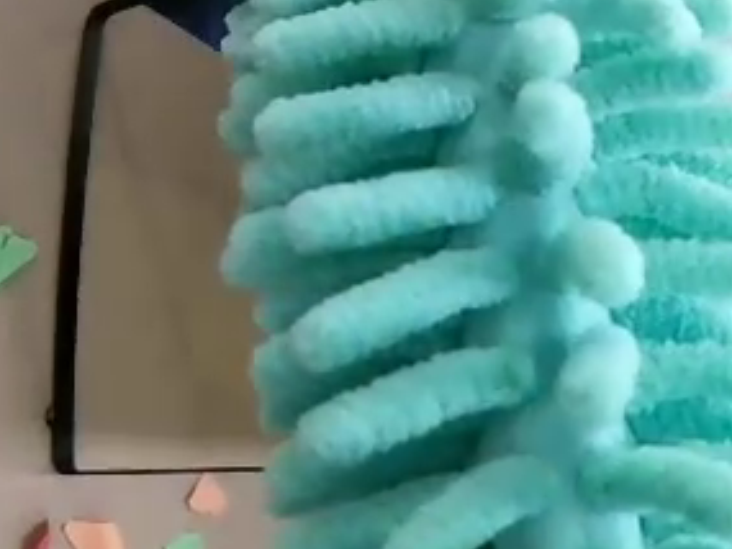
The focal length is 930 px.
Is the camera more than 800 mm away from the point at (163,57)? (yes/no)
No
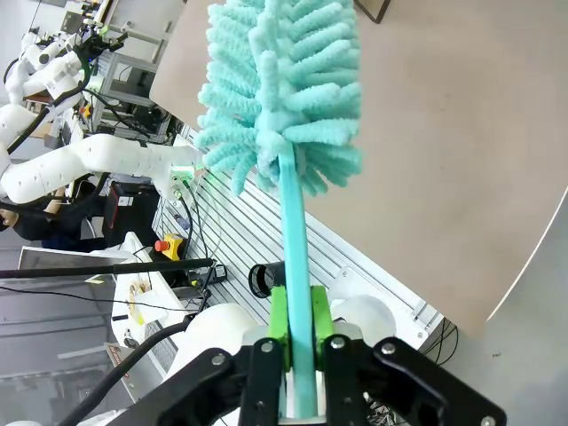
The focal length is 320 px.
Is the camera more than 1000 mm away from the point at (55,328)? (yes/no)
Yes
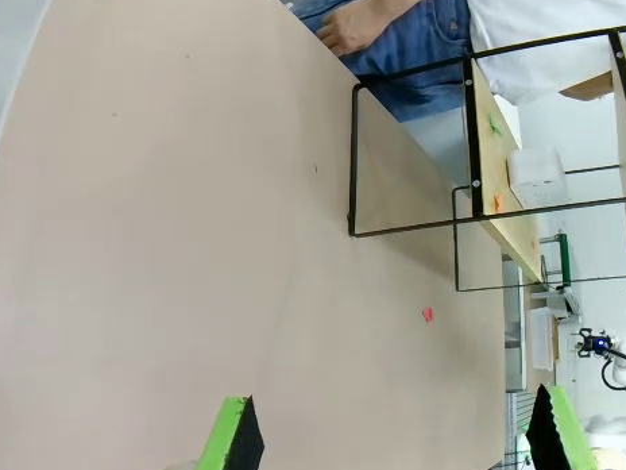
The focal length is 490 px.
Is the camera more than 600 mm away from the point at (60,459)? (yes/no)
No
